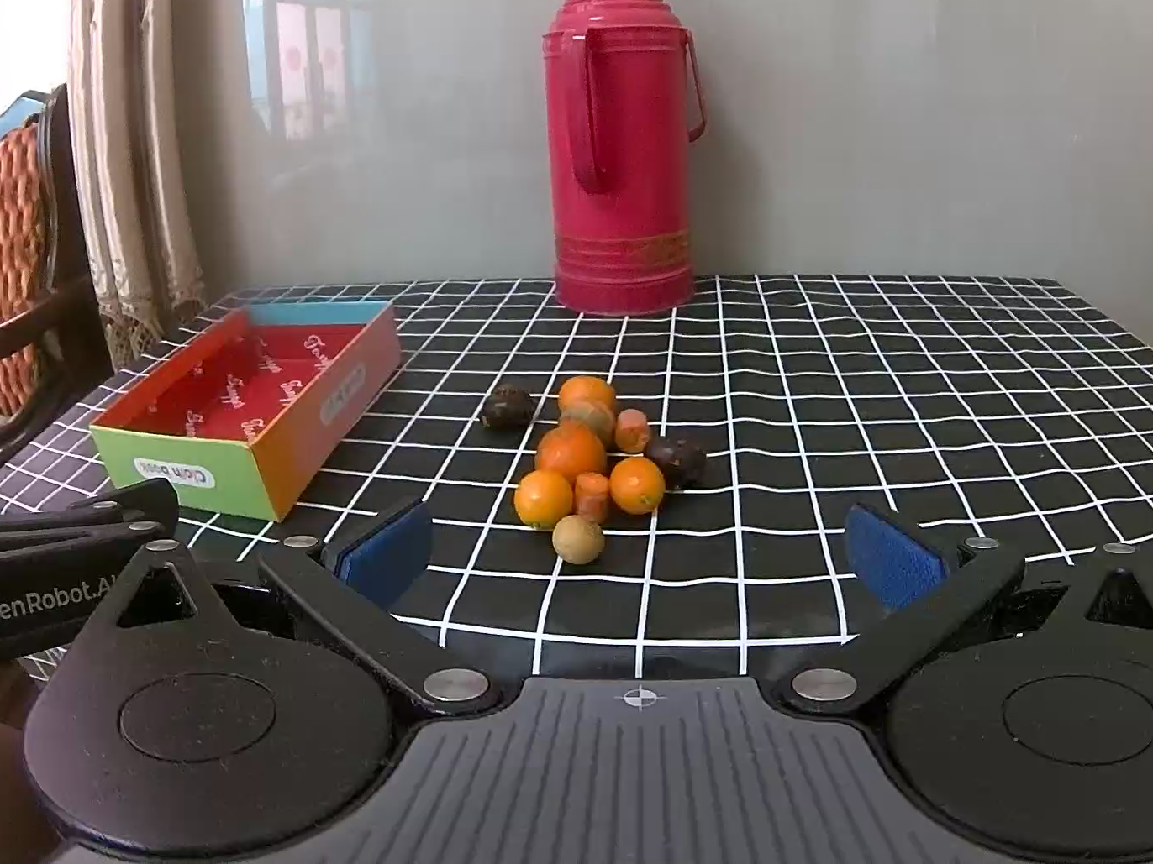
If the picture were mirrored top-to-bottom, would the red flask then sit nearer the top edge than the dark fruit seen at column 508, row 407? -> no
Suppose a life-size photo of the small orange seen at column 634, row 483 is scaled to the real-world size of the red flask. Does it get reduced? -> no
If a function returns true when its first argument is nearer the camera, does `check(the small orange seen at column 634, row 483, the red flask)` return true? -> yes
If the arm reached for the image centre instead of the colourful cardboard tray seen at column 246, row 411, which way would it be off from the colourful cardboard tray seen at column 246, row 411, right or left? -> right
Would recording the width of the small orange seen at column 634, row 483 in place of the width of the red flask underestimate or overestimate the true width of the red flask? -> underestimate
